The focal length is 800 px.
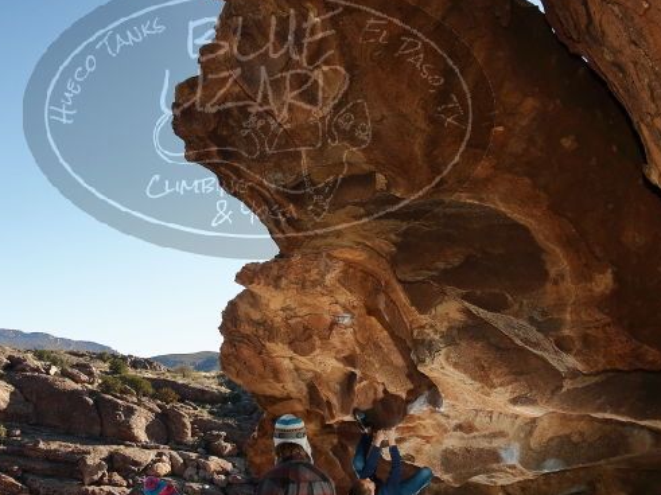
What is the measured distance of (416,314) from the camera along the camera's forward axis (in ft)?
21.3

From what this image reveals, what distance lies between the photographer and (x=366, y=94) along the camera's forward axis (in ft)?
18.5

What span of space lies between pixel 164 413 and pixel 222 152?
83.6ft

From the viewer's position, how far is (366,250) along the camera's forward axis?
6639 mm

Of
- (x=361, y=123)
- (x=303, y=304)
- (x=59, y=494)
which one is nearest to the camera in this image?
(x=361, y=123)

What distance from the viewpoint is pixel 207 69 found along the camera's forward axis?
20.9 ft

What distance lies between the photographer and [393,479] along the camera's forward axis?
7.36 metres

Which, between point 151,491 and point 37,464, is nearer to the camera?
point 151,491

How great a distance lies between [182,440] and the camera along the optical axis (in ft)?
97.1

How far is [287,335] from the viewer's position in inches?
298

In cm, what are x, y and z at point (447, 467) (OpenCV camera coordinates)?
(118, 224, 825)

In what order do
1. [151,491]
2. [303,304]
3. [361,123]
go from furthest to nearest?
[303,304]
[361,123]
[151,491]

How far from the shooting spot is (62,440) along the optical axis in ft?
88.2

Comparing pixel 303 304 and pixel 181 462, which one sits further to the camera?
pixel 181 462

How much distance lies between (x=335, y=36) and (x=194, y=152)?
1813 mm

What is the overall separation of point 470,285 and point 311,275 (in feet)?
4.57

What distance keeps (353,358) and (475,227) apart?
205 centimetres

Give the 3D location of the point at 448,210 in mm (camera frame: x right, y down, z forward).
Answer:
(887, -279, 6155)

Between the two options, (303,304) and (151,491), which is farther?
(303,304)

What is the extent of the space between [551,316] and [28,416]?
25931mm

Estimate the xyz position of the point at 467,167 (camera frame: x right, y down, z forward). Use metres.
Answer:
(0.95, -0.56, 5.68)

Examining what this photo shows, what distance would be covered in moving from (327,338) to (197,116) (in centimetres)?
237

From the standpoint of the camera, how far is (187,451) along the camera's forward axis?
2898 centimetres
